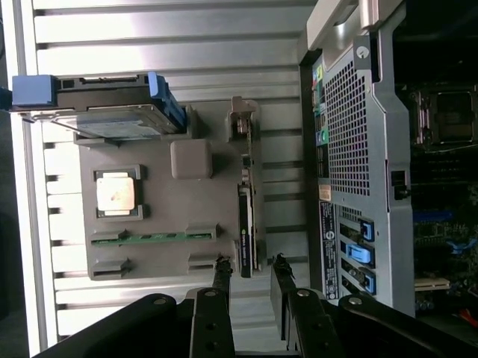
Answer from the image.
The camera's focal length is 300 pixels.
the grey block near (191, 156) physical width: 29 millimetres.
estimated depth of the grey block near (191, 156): 215 millimetres.
